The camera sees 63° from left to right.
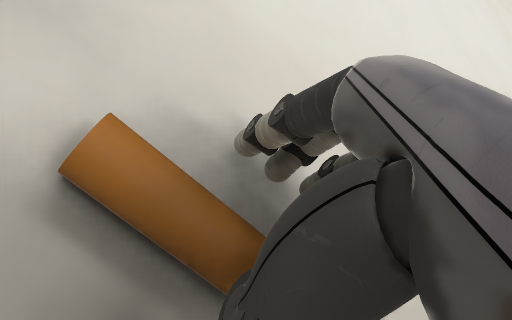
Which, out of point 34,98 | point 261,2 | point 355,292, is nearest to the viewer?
point 355,292

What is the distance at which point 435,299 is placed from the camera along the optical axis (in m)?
0.062

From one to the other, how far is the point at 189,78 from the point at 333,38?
16.6 centimetres

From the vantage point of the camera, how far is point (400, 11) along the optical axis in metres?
0.470

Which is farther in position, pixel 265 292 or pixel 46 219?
pixel 46 219

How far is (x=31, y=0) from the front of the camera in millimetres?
190

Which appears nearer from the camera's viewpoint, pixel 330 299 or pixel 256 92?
pixel 330 299

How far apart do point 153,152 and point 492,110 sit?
12.1 cm

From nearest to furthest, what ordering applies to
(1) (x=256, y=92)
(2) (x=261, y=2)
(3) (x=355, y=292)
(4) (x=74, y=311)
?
1. (3) (x=355, y=292)
2. (4) (x=74, y=311)
3. (1) (x=256, y=92)
4. (2) (x=261, y=2)

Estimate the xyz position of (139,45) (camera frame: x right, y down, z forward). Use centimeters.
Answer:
(-6.1, -6.0, 21.8)

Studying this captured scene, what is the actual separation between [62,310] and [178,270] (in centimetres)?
4.8

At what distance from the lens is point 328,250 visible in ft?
0.256

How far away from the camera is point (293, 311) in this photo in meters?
0.085

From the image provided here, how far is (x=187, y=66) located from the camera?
23.2cm

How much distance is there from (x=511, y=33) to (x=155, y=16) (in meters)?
0.766

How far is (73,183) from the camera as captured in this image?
0.522 feet

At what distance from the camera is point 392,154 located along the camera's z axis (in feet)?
0.275

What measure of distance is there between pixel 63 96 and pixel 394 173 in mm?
152

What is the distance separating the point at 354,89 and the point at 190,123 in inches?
4.81

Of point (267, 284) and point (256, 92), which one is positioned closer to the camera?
point (267, 284)

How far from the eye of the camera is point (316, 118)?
0.144 meters

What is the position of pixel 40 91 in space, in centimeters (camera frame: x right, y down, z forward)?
(-9.0, -2.9, 17.5)

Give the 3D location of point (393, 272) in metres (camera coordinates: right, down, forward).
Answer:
(0.024, 0.020, 0.074)
